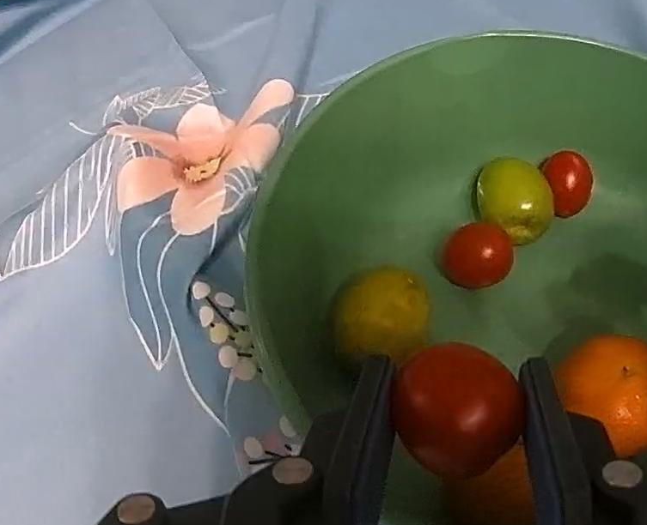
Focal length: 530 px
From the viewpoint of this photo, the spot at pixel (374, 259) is 21.5 cm away.
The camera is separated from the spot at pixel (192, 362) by 21.3 cm.
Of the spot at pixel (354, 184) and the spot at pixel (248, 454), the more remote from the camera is the spot at pixel (354, 184).
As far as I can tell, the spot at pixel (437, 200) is 23.1 cm from the camera.
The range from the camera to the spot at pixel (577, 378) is 15.6 cm.
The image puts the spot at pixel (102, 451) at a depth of 20.2 cm.
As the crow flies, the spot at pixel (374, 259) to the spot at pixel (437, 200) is 4.3 cm.
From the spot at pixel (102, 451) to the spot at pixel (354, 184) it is 15.5 cm.
